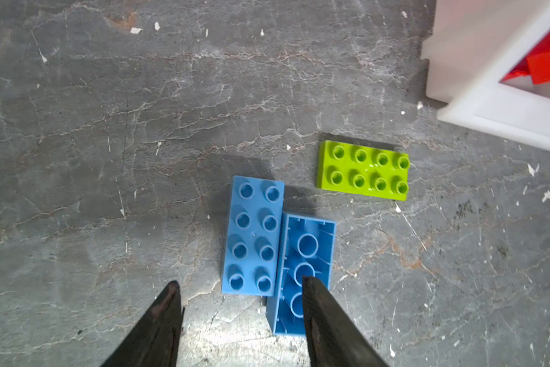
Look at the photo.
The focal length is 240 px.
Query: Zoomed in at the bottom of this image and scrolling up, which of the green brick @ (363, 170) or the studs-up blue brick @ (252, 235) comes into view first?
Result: the studs-up blue brick
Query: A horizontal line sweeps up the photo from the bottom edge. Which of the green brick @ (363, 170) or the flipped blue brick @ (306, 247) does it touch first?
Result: the flipped blue brick
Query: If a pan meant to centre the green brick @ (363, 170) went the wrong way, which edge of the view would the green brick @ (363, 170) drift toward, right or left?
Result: right
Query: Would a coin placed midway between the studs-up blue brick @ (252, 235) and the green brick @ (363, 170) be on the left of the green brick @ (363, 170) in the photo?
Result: yes
